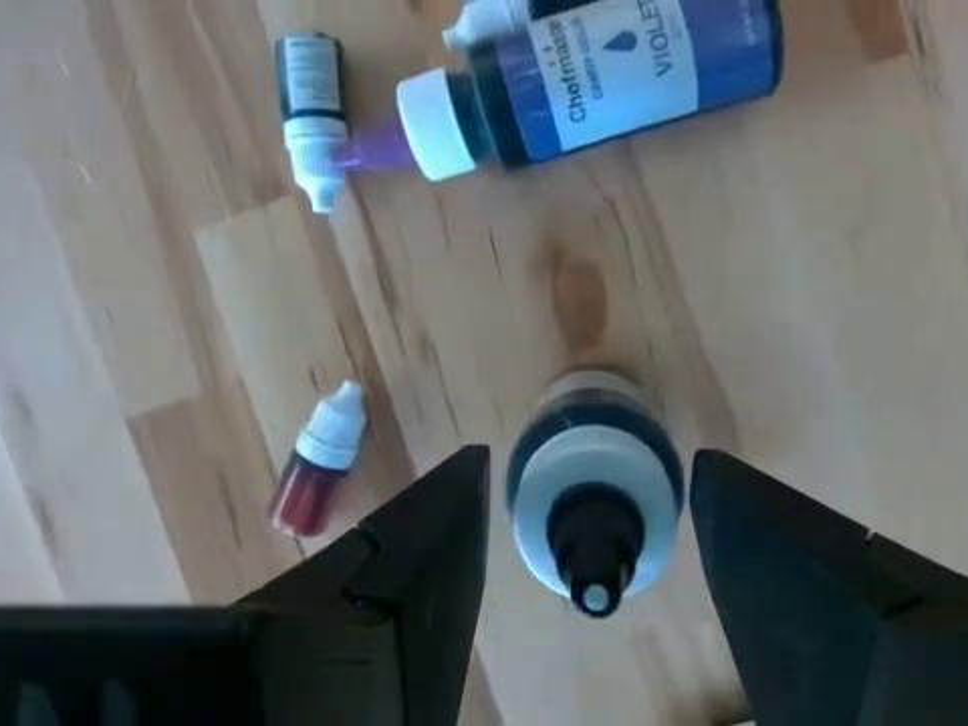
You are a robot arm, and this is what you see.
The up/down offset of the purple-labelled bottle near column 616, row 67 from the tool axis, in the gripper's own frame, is 7.0 centimeters up.
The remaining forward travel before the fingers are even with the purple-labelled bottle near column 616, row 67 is 7.5 centimeters.
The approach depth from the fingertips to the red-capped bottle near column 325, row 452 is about 7.3 centimeters.
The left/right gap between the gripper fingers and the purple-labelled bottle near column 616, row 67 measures 0.7 centimeters right.
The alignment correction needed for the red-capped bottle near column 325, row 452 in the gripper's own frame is 7.3 centimeters left and 3.2 centimeters down.
